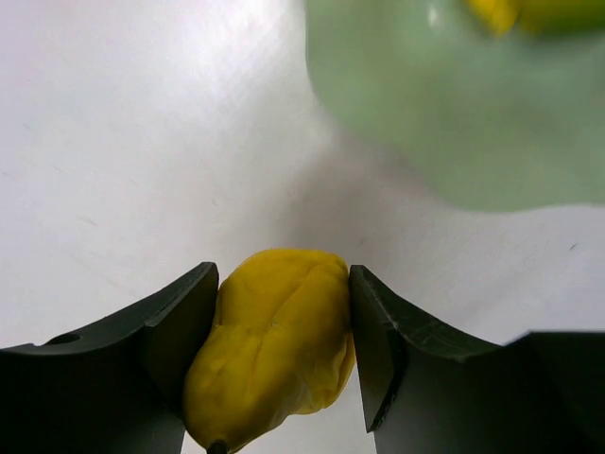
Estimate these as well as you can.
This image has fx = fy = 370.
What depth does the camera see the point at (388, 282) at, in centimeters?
approximately 24.8cm
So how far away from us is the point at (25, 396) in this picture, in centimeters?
approximately 5.1cm
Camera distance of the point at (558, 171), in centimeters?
approximately 21.5cm
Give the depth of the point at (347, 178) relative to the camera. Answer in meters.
approximately 0.223m
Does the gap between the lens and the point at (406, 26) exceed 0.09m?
yes
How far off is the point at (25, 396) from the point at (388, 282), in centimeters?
approximately 22.1cm
